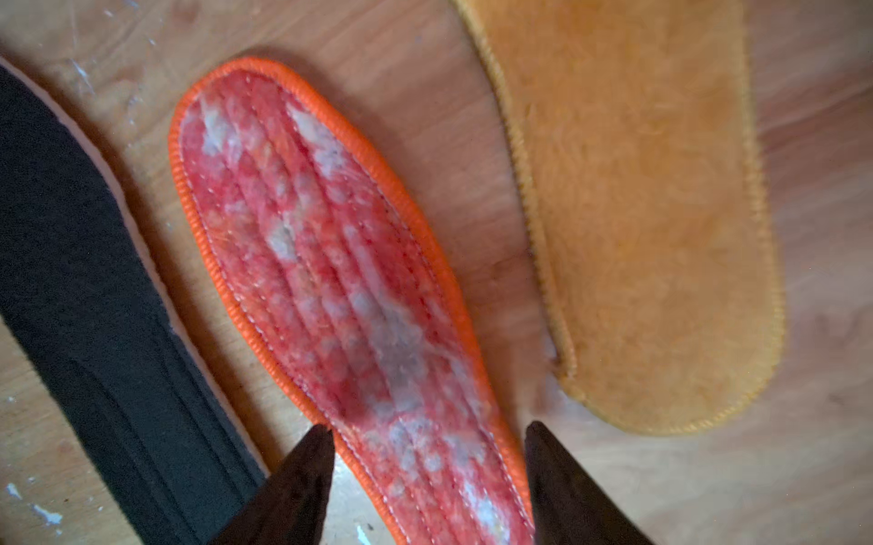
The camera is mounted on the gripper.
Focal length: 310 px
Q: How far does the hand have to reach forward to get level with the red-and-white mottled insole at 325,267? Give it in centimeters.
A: 2.5 cm.
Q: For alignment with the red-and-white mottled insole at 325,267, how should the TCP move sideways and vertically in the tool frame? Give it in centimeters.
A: Left 3.3 cm, up 4.3 cm.
